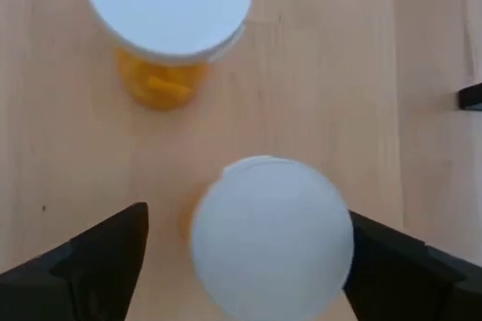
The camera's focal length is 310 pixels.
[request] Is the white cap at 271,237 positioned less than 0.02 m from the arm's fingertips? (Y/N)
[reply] N
